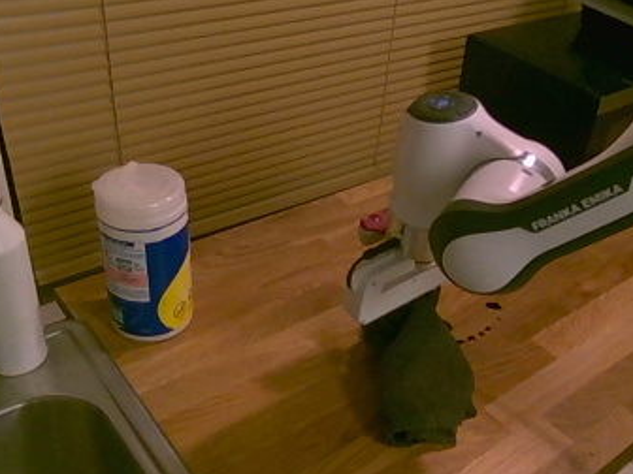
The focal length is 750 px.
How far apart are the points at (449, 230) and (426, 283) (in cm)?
21.0
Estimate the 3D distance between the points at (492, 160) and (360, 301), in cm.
21.4
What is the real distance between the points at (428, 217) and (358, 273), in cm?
9.8
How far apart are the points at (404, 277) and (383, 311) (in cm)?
4.6
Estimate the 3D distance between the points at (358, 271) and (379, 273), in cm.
2.2
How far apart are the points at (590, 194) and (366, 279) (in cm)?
28.4
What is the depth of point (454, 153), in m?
0.727
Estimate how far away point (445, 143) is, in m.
0.720
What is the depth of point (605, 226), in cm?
61.2
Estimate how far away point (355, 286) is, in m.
0.821
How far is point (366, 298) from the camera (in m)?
0.818
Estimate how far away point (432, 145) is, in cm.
72.4
